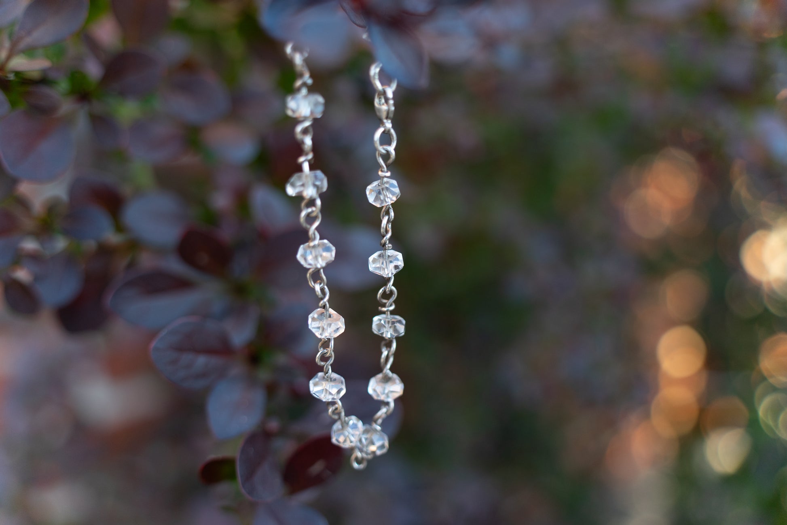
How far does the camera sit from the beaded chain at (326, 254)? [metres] 0.135 metres.
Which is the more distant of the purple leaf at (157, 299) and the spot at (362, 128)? The spot at (362, 128).
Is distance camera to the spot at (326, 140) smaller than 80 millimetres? No.
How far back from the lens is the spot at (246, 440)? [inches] 5.4 inches.
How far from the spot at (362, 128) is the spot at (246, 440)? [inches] 4.0 inches.
